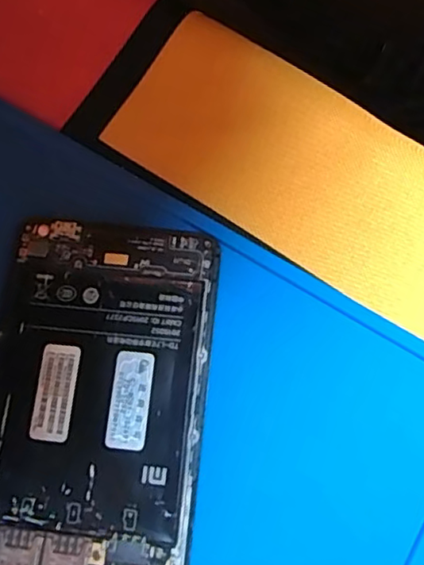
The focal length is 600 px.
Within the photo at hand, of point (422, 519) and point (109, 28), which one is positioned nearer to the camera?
point (422, 519)

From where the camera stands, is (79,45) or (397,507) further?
(79,45)

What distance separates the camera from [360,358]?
21.0 cm

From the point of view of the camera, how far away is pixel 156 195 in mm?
218

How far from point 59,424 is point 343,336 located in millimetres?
100

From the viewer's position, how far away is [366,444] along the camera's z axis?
206mm

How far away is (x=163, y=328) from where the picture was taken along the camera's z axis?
0.21 meters

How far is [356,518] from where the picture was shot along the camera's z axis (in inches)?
7.91

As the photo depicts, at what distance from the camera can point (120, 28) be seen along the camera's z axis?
0.767 feet

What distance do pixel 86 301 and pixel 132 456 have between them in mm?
53

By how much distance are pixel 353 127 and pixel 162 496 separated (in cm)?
14.6

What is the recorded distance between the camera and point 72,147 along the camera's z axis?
222 mm

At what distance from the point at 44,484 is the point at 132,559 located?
0.04 meters

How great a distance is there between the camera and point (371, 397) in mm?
209

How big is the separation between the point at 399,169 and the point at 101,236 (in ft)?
0.37

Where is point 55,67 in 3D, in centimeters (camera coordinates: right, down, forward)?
(-6.2, -8.6, 23.1)

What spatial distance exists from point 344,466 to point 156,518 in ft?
0.21

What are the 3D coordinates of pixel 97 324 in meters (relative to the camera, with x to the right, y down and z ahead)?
(-0.039, 0.013, 0.209)

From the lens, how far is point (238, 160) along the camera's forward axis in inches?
8.73

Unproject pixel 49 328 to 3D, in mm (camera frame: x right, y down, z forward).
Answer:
(-56, 15, 209)
